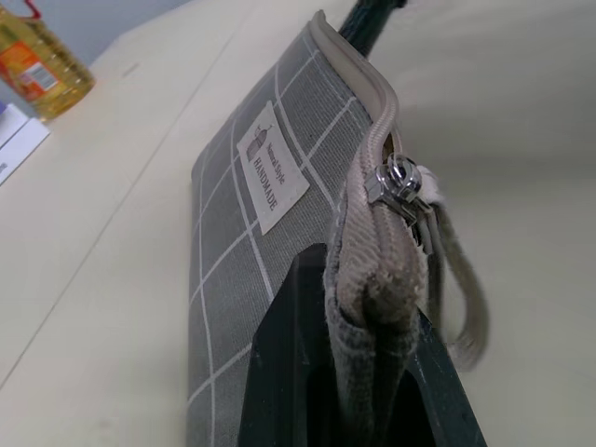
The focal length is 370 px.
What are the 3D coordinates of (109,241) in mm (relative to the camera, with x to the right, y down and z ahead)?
(-128, 11, 250)

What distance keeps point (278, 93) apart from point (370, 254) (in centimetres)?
11.6

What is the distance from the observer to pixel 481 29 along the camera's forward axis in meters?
0.207

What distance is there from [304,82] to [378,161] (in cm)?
7.6

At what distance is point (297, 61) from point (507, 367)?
0.425 ft

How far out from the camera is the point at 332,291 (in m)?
0.060

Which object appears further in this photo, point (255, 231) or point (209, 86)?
point (209, 86)

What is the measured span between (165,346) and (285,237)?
3.39 inches

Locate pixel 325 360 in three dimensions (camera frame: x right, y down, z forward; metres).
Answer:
(0.005, 0.022, 0.059)

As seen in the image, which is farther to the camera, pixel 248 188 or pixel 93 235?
pixel 93 235

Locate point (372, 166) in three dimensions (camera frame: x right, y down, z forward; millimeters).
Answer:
(15, -12, 74)

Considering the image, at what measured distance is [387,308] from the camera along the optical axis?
0.180ft

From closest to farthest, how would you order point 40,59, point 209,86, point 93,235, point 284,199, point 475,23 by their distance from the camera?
point 284,199
point 475,23
point 93,235
point 209,86
point 40,59

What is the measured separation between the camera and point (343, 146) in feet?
0.364

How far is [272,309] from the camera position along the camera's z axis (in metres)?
0.071

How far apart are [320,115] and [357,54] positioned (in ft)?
0.073

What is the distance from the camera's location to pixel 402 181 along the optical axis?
67 millimetres

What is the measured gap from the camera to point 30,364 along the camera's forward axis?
0.203 meters

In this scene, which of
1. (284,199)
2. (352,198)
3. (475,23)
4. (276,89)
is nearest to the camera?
(352,198)

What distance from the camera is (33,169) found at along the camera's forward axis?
0.439m

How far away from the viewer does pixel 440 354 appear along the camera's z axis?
6.4 cm

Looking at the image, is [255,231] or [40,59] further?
[40,59]

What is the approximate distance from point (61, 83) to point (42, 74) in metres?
0.024
